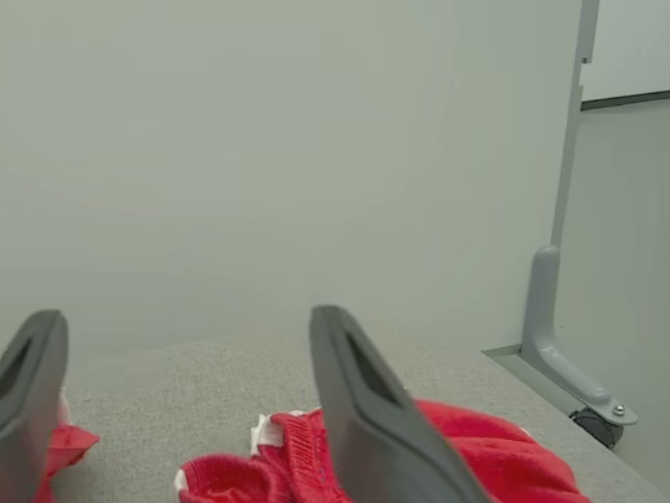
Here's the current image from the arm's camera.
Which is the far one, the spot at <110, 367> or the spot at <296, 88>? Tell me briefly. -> Looks like the spot at <296, 88>.
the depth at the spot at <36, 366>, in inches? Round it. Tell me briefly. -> Close to 3 inches.
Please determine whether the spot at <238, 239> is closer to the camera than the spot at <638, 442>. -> Yes.
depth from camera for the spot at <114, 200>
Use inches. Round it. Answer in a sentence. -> It's about 28 inches away.
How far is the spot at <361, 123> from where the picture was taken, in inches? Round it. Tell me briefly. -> 33 inches, roughly.
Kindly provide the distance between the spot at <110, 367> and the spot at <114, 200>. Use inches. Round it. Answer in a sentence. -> I'd say 13 inches.
